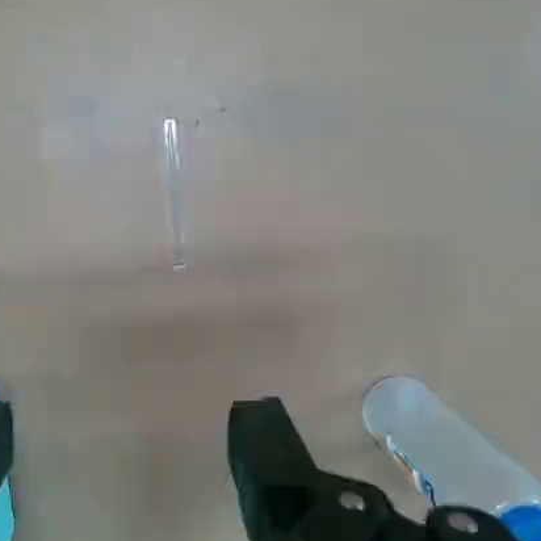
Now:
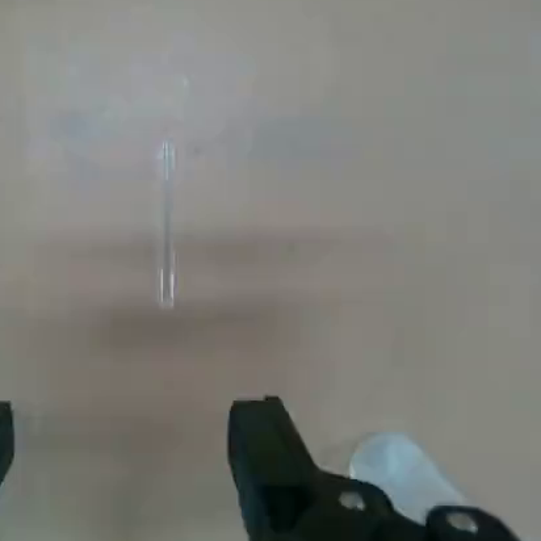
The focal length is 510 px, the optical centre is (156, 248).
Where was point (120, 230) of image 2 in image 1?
[131, 203]
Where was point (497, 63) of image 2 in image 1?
[469, 22]
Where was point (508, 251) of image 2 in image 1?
[496, 197]
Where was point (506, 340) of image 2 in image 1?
[501, 282]
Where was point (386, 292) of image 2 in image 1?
[383, 243]
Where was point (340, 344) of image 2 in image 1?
[344, 296]
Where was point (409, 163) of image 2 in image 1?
[394, 121]
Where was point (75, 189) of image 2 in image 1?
[88, 169]
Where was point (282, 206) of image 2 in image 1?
[279, 170]
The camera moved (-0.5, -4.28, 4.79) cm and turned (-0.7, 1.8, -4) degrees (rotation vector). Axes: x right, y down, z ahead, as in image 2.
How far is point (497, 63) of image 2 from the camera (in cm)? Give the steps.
In image 1: (469, 22)
Lens distortion: small
With the camera's turn undone = (469, 22) rotated by (0.7, -1.8, 4) degrees = (464, 40)
Parallax in x = 464 − 497 = -33 px
Pixels from centre = 464 − 156 = 308 px
Depth = (focal length × move right − pixels from centre × move ahead) ÷ parallax = (510 × (-0.5) − 308 × 4.79) ÷ (-33) = (-255 − 1475.32) ÷ (-33) = -1730.32 ÷ (-33) = 52.4 cm
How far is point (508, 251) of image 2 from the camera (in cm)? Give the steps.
In image 1: (496, 197)
Lens distortion: small
With the camera's turn undone = (496, 197) rotated by (0.7, -1.8, 4) degrees = (477, 215)
Parallax in y = 215 − 251 = -36 px
Pixels from centre = 215 − 248 = -33 px
Depth = (focal length × move down − pixels from centre × move ahead) ÷ parallax = (510 × (-4.28) − (-33) × 4.79) ÷ (-36) = (-2182.8 − (-158.07)) ÷ (-36) = -2024.73 ÷ (-36) = 56.2 cm
